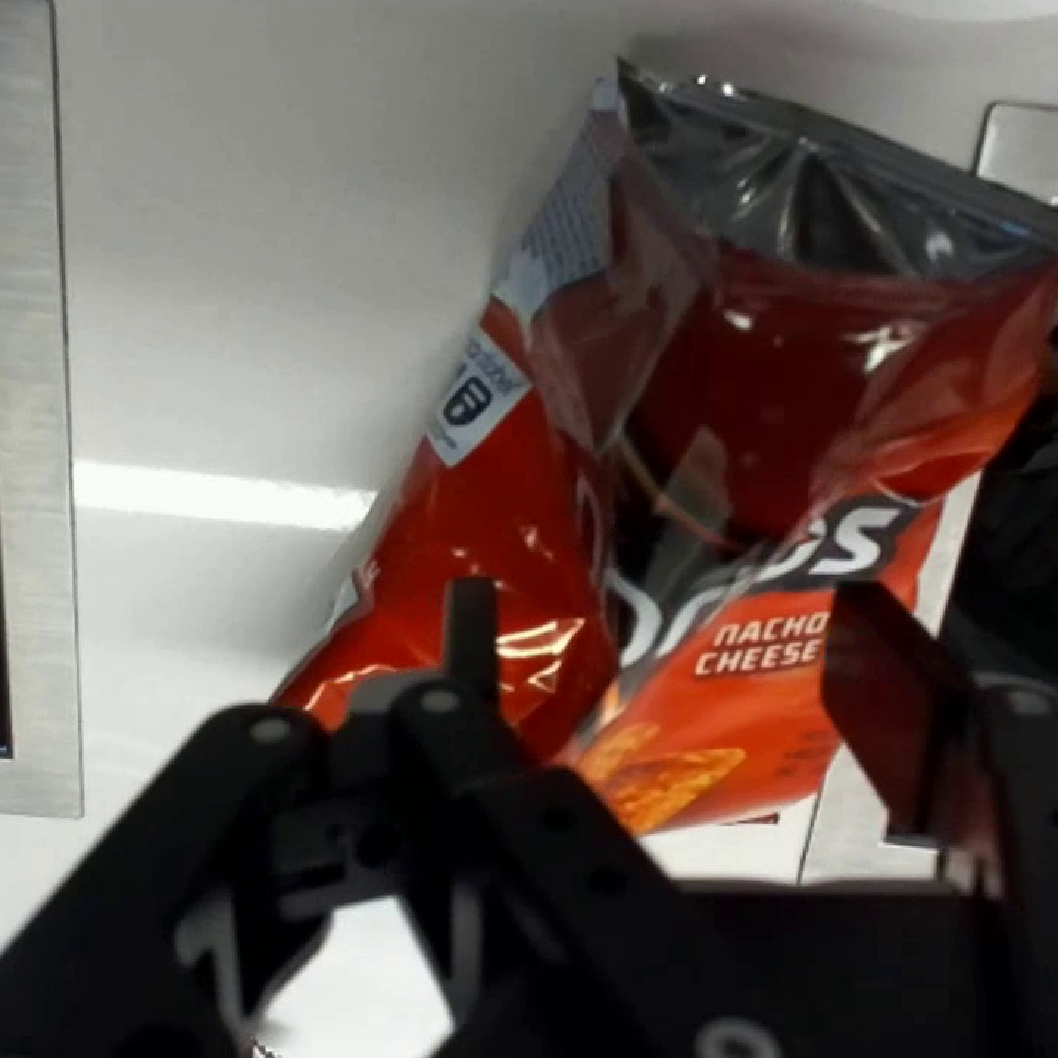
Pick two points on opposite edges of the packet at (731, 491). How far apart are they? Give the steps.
Physical size ≈ 9.7 cm
Edges: (466, 352), (915, 589)
Size in pixels = √((915 - 466)² + (589 - 352)²) = 508 px
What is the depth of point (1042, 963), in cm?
7.7
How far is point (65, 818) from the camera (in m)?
0.274
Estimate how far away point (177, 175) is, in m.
0.221
